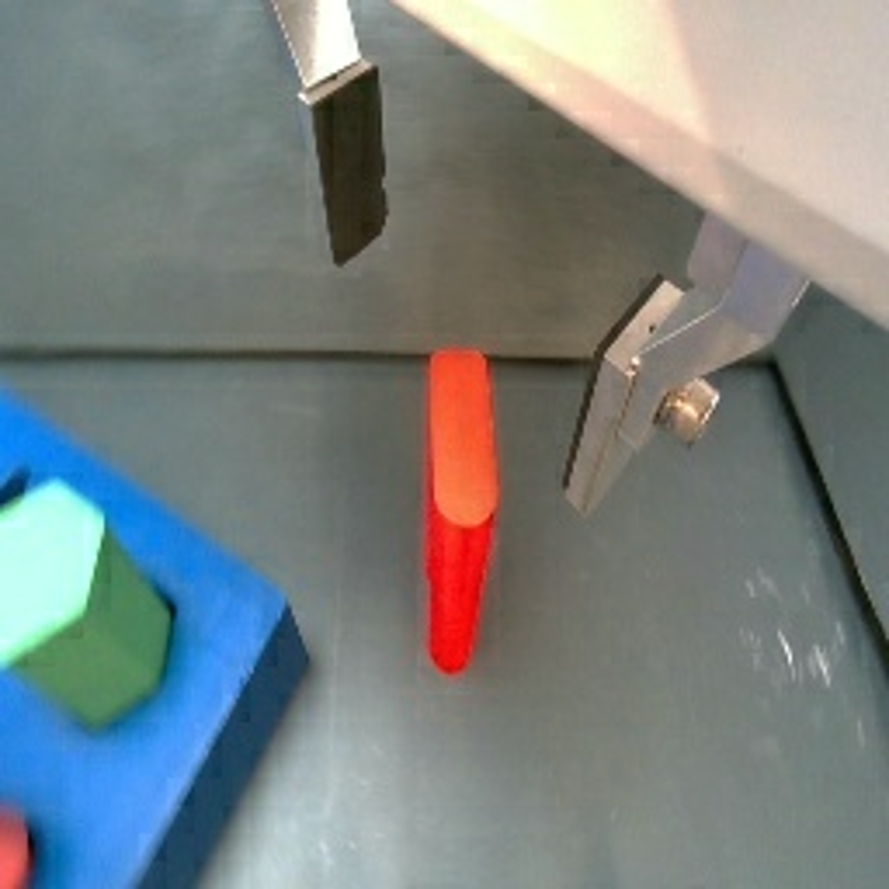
**Question:** Would pulling the green hexagon peg located at (78,619) toward the red block located at (460,470) mean dragging it to the left in the image?
(1) no
(2) yes
**Answer:** (1)

**Question:** Would you be wrong to say the blue board located at (144,800) is in neither the centre nor the right of the picture?
(1) no
(2) yes
**Answer:** (1)

**Question:** In image terms, which way, left or right, should the gripper shift to go from the green hexagon peg located at (78,619) over to the red block located at (460,470)?
(1) left
(2) right
**Answer:** (2)

**Question:** After turning this image 90 degrees to the left, is the blue board located at (144,800) in the top or bottom half?
(1) bottom
(2) top
**Answer:** (1)

**Question:** In a top-to-bottom list of what's in the photo, would the green hexagon peg located at (78,619) be placed after the red block located at (460,470)?
(1) no
(2) yes
**Answer:** (2)

